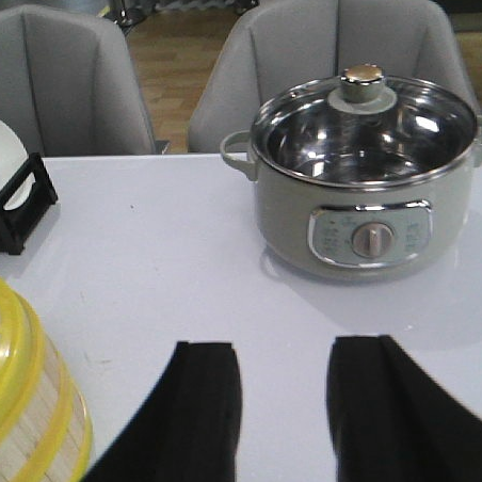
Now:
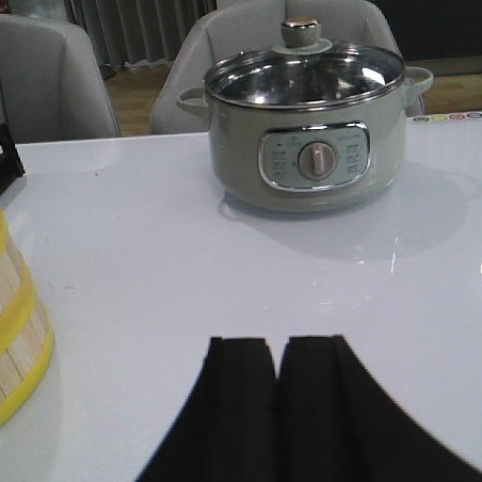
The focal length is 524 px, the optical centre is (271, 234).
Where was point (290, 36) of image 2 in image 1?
[351, 92]
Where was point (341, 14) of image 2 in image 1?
[399, 18]
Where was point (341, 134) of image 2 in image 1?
[402, 215]
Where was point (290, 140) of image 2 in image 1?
[345, 219]
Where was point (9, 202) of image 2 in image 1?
[42, 238]
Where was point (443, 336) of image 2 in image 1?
out of view
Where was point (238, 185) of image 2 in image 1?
[283, 247]
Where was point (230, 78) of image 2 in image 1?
[276, 120]
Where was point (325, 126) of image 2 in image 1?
[384, 207]
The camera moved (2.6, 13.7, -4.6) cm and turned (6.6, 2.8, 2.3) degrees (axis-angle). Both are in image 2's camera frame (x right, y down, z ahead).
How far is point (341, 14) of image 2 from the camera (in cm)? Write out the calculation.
Match in image 1: (399, 18)
Lens distortion: small
Without the rotation = (399, 18) rotated by (-6.6, -2.8, -2.3) degrees = (361, 83)
Disparity in y = 83 - 14 = 69 px
Pixels from centre = 83 - 234 = -151 px
Depth = (focal length · move down - pixels from centre · move ahead) / disparity = (524 · 13.7 - (-151) · (-4.6)) / 69 = (7178.8 - 694.6) / 69 = 6484.2 / 69 = 94.0 cm
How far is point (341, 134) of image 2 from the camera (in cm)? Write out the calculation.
Match in image 1: (402, 215)
Lens distortion: small
Without the rotation = (402, 215) rotated by (-6.6, -2.8, -2.3) degrees = (376, 271)
Disparity in y = 271 - 134 = 137 px
Pixels from centre = 271 - 234 = 37 px
Depth = (focal length · move down - pixels from centre · move ahead) / disparity = (524 · 13.7 - 37 · (-4.6)) / 137 = (7178.8 - (-170.2)) / 137 = 7349 / 137 = 53.6 cm
